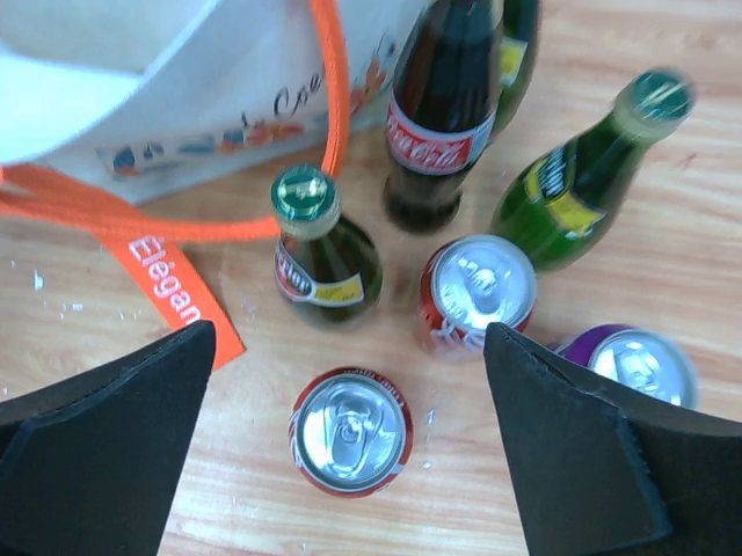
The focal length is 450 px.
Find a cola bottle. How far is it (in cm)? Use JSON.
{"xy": [448, 110], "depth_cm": 21.6}
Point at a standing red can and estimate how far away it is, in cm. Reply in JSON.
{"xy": [350, 431], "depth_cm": 21.6}
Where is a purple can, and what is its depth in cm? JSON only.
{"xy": [631, 365], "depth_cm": 22.6}
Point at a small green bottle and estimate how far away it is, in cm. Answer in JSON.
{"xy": [320, 262], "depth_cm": 21.9}
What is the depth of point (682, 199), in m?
0.370
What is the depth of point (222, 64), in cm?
19.4
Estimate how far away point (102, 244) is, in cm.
37.0
